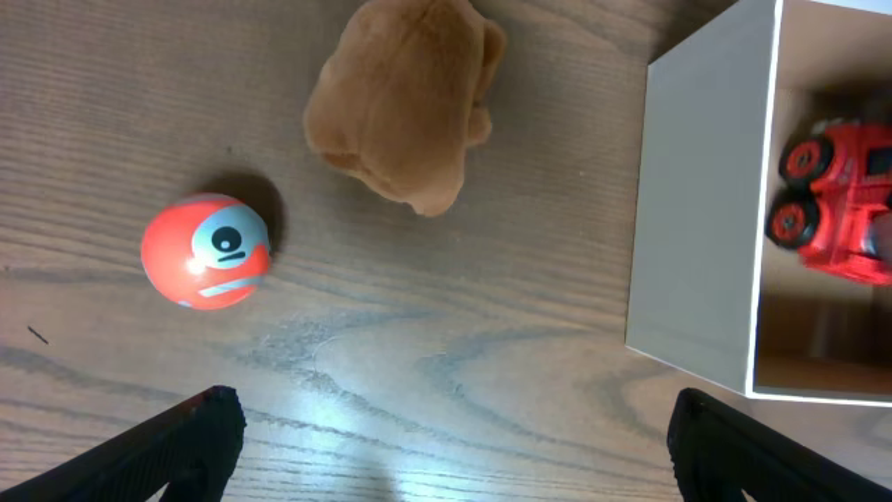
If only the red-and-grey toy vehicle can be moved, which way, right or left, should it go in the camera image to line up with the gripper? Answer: left
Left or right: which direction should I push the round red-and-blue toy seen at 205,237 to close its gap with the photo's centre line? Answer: right
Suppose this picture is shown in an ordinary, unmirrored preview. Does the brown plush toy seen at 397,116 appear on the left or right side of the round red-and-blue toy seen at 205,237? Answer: right
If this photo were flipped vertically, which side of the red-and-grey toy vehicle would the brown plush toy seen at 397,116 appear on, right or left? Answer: left
